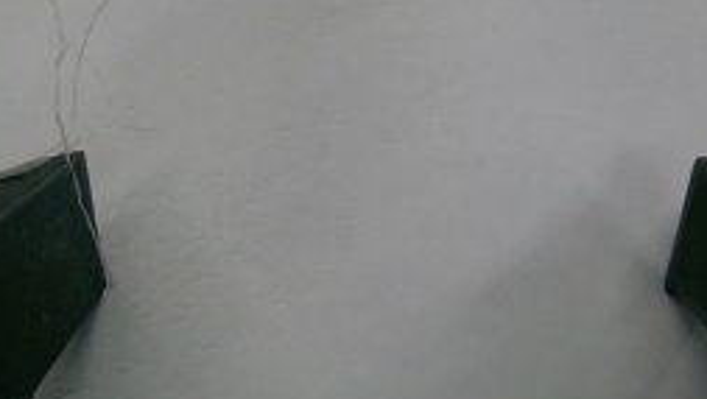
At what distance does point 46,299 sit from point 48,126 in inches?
1.78

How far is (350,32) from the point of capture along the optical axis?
11.9 cm

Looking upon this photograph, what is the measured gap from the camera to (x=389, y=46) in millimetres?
118

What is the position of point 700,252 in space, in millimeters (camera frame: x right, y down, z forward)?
(46, 7, 81)

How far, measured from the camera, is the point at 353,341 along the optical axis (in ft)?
0.312

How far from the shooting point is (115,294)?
0.097 metres

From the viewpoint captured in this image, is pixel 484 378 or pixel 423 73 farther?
pixel 423 73

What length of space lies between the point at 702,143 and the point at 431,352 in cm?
6.5

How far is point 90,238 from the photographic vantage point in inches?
3.33

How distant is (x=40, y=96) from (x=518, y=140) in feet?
0.289

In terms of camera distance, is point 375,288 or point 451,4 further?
point 451,4

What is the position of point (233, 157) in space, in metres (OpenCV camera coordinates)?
(-0.021, -0.007, 0.107)

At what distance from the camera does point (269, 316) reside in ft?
0.315

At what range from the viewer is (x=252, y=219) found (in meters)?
0.103

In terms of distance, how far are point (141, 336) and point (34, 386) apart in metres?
0.022

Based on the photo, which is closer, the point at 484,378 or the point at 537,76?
the point at 484,378

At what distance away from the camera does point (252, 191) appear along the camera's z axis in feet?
0.343

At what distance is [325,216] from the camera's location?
10.3 cm

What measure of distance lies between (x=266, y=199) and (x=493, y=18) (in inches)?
2.33

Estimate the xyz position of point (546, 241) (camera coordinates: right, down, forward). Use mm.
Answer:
(33, 7, 103)
